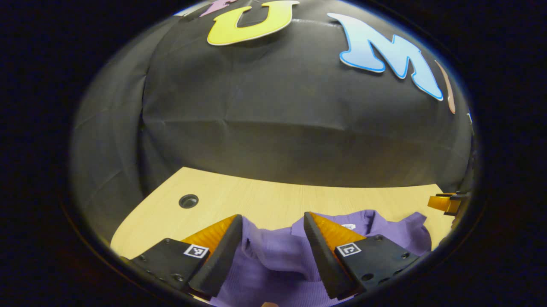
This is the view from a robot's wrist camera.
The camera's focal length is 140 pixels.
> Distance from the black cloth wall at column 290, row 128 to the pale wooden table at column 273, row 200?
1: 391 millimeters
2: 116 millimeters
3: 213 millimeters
3
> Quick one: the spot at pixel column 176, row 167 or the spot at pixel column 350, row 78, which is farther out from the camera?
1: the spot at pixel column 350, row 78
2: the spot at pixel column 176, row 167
2
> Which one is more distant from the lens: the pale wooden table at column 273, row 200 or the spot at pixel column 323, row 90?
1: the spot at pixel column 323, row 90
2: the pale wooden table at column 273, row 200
2
